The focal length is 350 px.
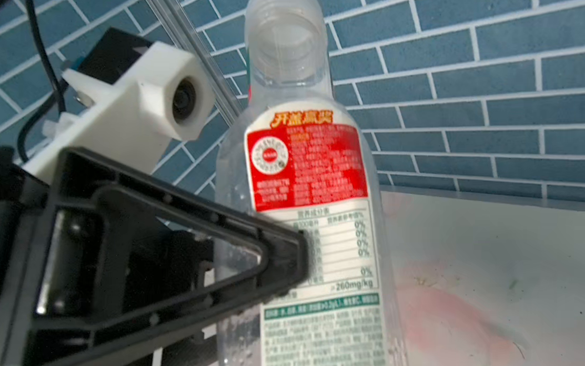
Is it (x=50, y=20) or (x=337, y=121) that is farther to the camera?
(x=50, y=20)

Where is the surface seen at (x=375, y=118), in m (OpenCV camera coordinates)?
(0.135, -0.091, 0.563)

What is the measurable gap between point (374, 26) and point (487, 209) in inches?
10.61

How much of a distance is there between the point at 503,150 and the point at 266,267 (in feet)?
1.47

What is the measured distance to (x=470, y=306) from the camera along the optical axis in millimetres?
367

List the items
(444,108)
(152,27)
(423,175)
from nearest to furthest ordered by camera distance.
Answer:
(444,108) → (423,175) → (152,27)

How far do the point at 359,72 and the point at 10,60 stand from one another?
471 mm

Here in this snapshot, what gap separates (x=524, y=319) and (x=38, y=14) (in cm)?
72.6

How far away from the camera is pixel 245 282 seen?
4.39 inches

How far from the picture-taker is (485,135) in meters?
0.45

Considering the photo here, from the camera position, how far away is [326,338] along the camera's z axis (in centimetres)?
10.6

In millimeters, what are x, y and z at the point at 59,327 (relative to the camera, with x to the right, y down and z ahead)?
(-60, 36, 100)

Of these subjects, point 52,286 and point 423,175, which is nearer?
point 52,286

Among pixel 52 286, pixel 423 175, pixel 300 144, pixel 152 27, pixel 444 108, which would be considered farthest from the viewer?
pixel 152 27

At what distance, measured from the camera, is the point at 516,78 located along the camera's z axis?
385 mm

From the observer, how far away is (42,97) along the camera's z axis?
1.941 ft

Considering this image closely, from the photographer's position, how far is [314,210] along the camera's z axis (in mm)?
121

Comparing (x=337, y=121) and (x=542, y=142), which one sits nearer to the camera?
(x=337, y=121)

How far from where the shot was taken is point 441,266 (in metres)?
0.43

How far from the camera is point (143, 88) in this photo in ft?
0.53

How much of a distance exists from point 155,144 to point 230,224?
7.6 centimetres

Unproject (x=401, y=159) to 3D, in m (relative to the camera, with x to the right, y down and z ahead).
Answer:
(0.184, -0.034, 0.582)

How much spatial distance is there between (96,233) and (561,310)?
39.9cm
